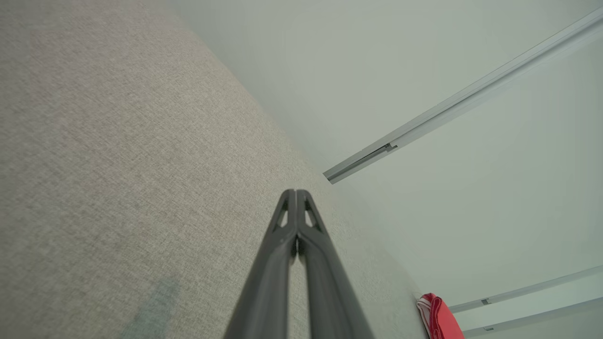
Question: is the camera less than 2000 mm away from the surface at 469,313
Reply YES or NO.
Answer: YES

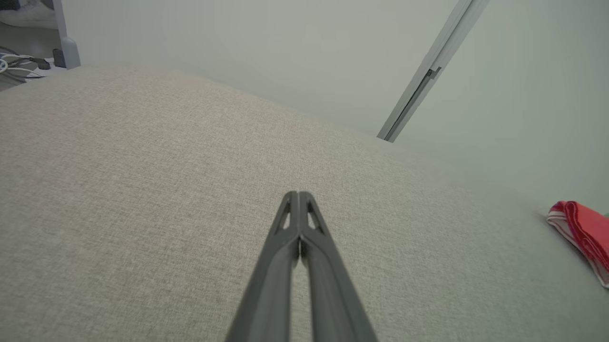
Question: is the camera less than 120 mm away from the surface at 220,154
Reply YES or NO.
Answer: NO

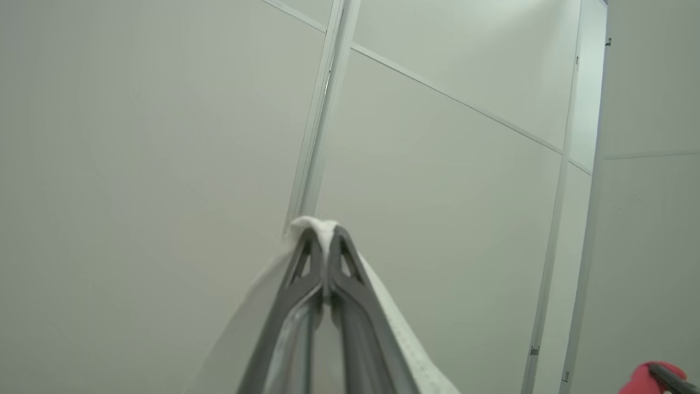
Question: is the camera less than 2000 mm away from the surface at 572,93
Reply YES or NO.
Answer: YES

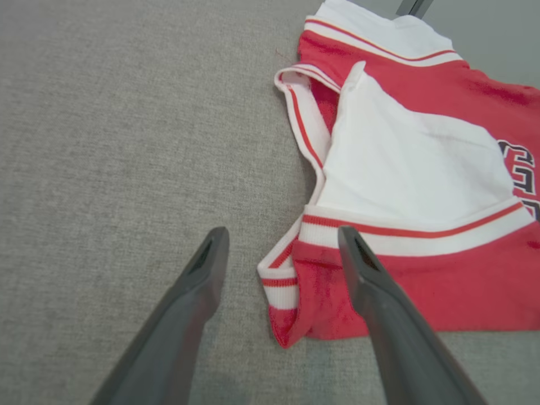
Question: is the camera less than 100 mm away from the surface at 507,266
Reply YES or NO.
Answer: NO

